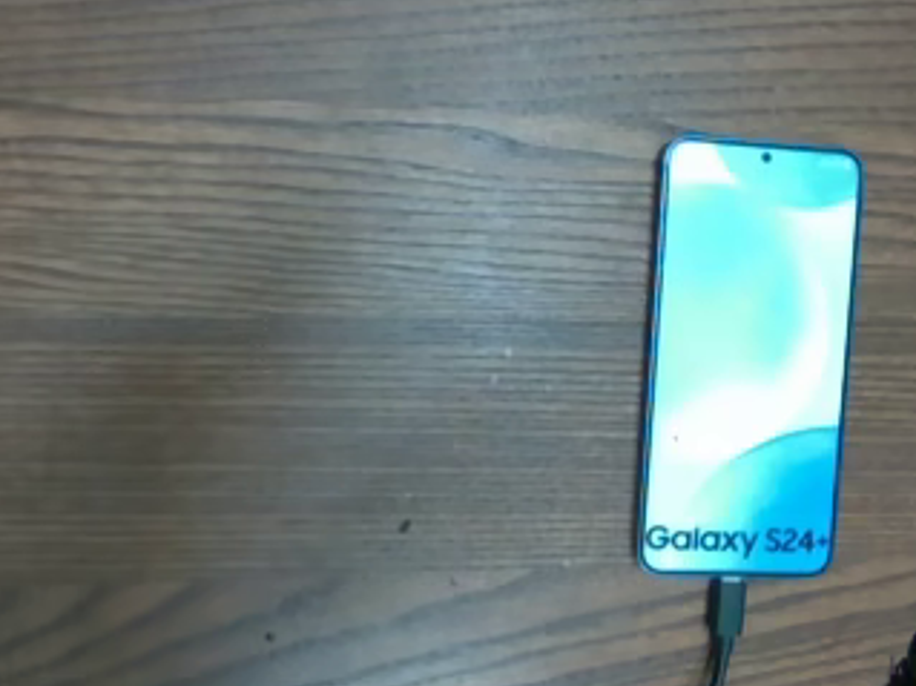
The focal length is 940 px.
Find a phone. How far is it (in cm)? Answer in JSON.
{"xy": [756, 199], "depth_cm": 33.4}
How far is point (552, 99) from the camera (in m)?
0.330
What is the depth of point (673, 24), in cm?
33.4
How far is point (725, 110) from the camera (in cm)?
33.9
